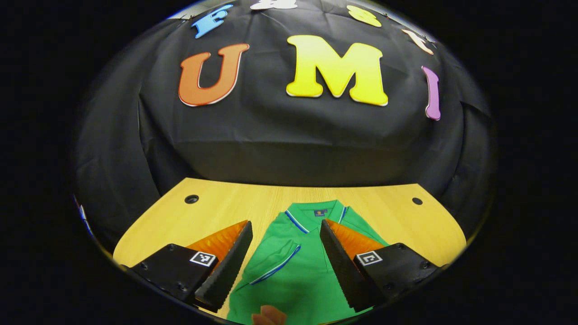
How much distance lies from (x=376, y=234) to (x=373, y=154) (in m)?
0.28

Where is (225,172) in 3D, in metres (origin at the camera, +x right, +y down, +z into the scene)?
(-0.234, 0.033, 0.501)

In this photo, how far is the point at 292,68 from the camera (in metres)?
0.34

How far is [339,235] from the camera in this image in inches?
4.17

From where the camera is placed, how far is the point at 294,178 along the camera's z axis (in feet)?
1.62

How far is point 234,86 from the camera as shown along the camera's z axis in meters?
0.38

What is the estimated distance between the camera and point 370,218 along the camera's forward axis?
12.52 inches

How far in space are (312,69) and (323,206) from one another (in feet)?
1.50

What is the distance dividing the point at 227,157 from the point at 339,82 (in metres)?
0.46

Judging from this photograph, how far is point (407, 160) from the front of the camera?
0.40 meters

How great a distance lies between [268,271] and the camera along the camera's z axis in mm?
179

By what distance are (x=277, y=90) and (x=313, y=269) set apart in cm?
50.1

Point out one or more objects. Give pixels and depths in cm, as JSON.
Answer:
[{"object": "shirt", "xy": [311, 266], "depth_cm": 19.7}, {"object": "table", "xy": [216, 212], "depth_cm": 34.8}]

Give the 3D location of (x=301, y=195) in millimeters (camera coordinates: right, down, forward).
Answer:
(45, 111, 447)

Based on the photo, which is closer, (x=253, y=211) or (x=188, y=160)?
(x=253, y=211)

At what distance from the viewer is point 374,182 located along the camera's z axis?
1.560 feet

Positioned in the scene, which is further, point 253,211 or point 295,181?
point 295,181

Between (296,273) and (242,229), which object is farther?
(296,273)
